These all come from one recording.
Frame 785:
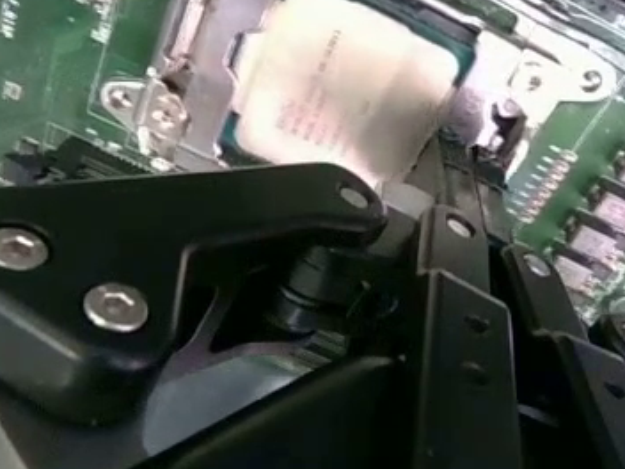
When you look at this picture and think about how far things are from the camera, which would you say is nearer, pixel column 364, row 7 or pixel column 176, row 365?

pixel column 176, row 365

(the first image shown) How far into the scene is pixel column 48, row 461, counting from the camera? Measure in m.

0.070 m

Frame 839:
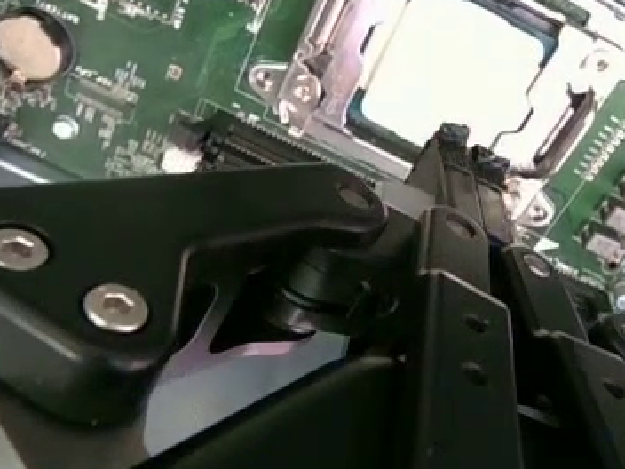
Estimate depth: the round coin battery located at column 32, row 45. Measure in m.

0.215 m

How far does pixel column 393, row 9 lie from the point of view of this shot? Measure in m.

0.185 m

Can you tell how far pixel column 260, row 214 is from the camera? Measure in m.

0.098 m

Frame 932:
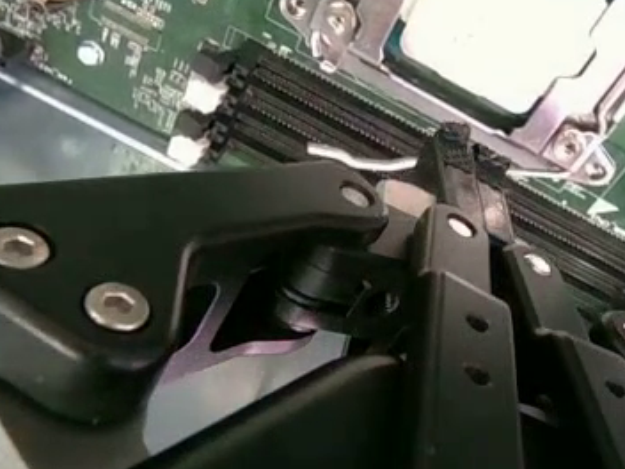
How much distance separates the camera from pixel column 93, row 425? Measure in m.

0.074 m

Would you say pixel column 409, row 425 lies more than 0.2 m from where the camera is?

no

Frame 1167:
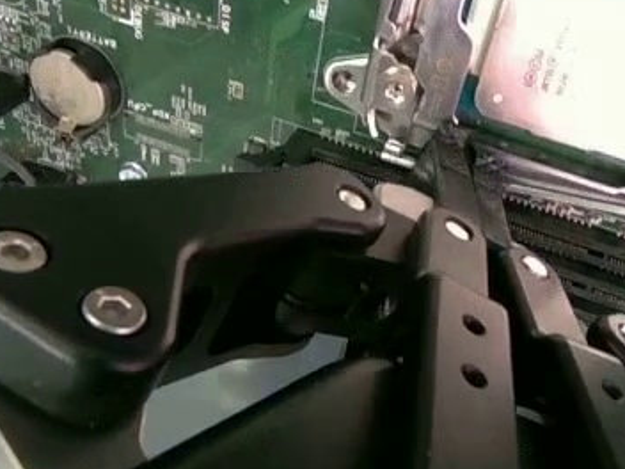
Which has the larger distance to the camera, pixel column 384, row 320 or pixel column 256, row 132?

pixel column 256, row 132

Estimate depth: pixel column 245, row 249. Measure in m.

0.094 m

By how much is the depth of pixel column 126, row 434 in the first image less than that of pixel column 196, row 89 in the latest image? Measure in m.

0.095 m

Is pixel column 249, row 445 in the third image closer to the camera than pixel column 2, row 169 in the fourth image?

yes

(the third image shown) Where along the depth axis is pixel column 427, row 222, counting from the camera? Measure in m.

0.115 m

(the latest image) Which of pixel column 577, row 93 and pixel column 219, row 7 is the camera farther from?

pixel column 219, row 7

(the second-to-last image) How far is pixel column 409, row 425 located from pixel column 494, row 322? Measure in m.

0.026 m

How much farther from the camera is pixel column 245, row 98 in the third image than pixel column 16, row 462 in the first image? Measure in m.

0.136 m

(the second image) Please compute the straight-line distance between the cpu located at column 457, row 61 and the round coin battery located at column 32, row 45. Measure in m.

0.123 m

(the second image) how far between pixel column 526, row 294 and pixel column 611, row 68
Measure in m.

0.103 m

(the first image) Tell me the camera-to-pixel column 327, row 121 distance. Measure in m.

0.157 m

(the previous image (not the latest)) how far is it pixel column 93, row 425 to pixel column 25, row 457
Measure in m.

0.007 m

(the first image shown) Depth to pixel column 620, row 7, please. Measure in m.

0.137 m

